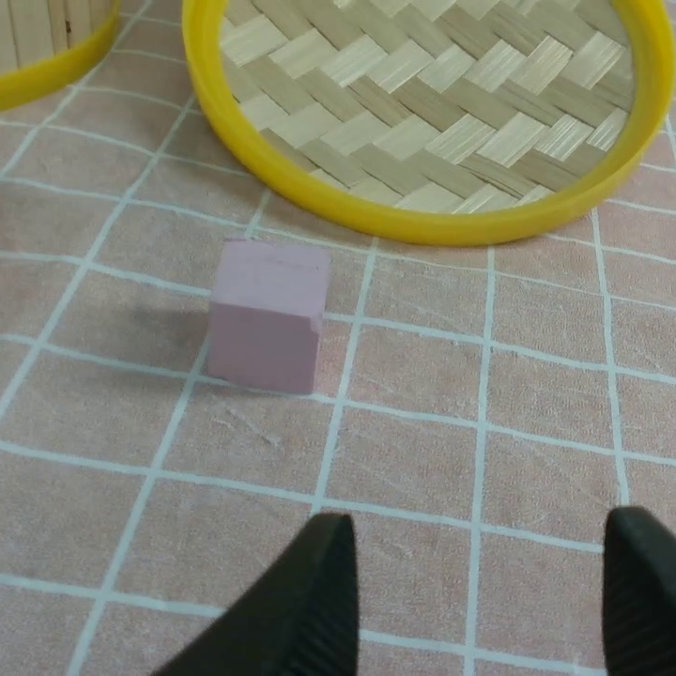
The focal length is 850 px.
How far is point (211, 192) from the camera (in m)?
0.35
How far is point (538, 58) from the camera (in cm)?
40.1
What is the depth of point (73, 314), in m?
0.29
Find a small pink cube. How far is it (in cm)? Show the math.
Pixel: (273, 275)
Opposite edges: (256, 387), (276, 244)
Size in pixels = √((276 − 256)² + (387 − 244)²) = 144 px
Actual size ≈ 4.8 cm
Distance = focal length × actual size ÷ size in pixels = 850 × 4.8 ÷ 144 = 28.3 cm
